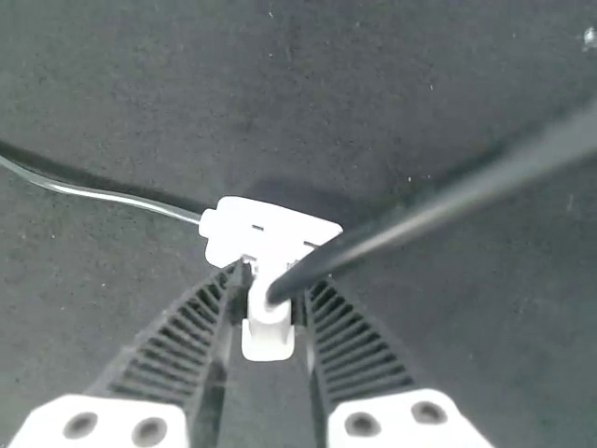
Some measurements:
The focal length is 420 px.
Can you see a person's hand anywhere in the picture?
No, there's no hand visible.
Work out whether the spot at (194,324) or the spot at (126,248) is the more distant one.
spot at (126,248)
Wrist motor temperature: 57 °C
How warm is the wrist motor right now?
The wrist motor is at 57 °C.
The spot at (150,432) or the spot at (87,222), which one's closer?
spot at (150,432)
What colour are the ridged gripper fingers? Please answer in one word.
Black
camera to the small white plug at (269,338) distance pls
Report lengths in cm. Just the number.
11.8
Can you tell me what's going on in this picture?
Two ridged gripper fingers are closed around a small white piece, with a thin cable running off to the left and a thick dark cord or rod crossing in from the right, above a dark surface.
